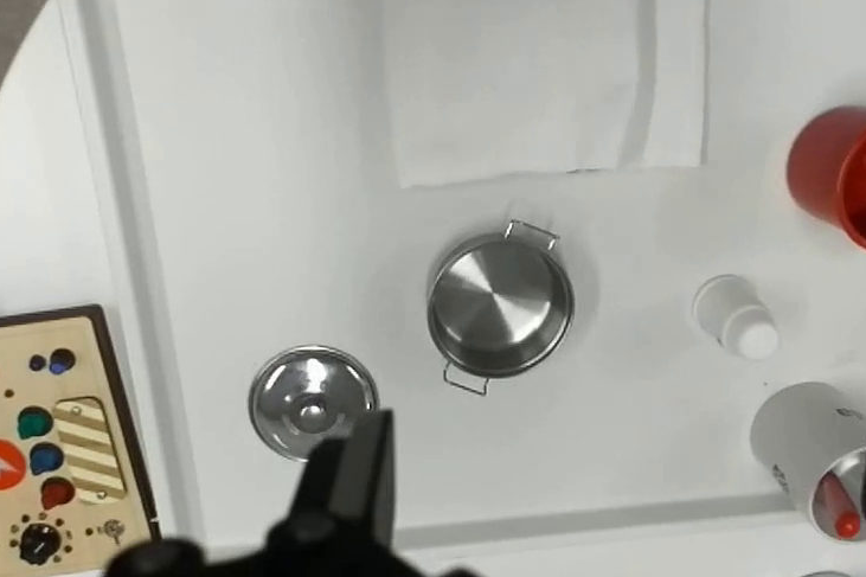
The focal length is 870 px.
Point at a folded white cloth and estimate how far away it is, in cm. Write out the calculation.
Pixel: (521, 63)
Endpoints: (385, 69), (704, 44)
Size in pixels = sqrt((704 - 385)^2 + (69 - 44)^2) = 320 px
True size ≈ 20.4 cm
Depth = focal length * true size / size in pixels = 870 * 20.4 / 320 = 55.5 cm
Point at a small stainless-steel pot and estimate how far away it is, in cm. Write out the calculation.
Pixel: (500, 303)
Endpoints: (430, 332), (567, 278)
Size in pixels = sqrt((567 - 430)^2 + (332 - 278)^2) = 147 px
True size ≈ 10.3 cm
Depth = focal length * true size / size in pixels = 870 * 10.3 / 147 = 61.0 cm
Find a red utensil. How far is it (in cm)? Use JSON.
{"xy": [839, 507], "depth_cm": 55.9}
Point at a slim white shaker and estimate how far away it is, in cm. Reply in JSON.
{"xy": [733, 318], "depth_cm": 57.9}
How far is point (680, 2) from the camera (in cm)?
54.2
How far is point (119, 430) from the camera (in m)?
0.605
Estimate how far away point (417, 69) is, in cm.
55.1
